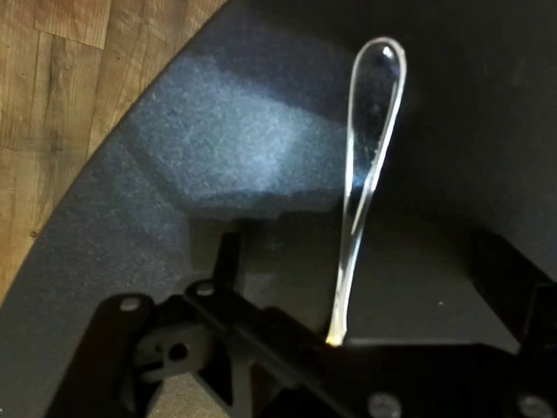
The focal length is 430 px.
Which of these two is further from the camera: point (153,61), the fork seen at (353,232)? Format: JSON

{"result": "point (153,61)"}

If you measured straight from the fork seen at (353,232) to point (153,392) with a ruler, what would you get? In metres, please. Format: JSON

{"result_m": 0.088}

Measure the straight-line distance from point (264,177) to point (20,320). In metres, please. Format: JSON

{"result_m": 0.124}

